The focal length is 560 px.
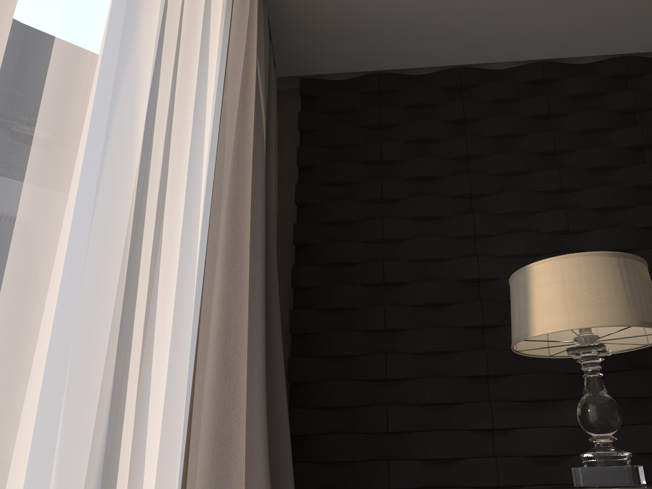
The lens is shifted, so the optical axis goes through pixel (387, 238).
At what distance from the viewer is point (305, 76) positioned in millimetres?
2917

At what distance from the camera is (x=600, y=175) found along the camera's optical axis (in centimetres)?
252

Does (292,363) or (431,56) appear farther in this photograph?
(431,56)

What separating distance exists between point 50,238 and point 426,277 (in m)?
1.90

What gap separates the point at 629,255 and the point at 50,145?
1.51 meters

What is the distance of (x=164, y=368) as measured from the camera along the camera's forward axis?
1077 millimetres

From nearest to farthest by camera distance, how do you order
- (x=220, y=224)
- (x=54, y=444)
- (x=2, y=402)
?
(x=2, y=402), (x=54, y=444), (x=220, y=224)

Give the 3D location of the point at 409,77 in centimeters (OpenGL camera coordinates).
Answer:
(11, 81, -280)

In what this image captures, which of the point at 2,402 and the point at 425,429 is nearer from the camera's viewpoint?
the point at 2,402

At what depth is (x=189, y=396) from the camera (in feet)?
5.09

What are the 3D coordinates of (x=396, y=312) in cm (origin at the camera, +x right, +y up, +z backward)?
(4, -30, -232)

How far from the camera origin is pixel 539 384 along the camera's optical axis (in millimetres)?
2157

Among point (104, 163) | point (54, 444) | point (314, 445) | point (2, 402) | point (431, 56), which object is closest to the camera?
point (2, 402)

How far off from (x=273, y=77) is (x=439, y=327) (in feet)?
4.30

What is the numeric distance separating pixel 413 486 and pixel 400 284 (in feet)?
2.59

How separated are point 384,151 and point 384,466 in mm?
1360

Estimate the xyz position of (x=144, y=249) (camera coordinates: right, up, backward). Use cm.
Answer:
(-42, -2, -96)

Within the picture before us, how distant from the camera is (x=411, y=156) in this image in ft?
8.60

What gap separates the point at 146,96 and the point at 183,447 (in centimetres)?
102

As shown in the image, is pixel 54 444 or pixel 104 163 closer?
pixel 54 444

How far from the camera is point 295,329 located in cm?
232

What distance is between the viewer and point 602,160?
8.21ft

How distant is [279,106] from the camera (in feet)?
9.37
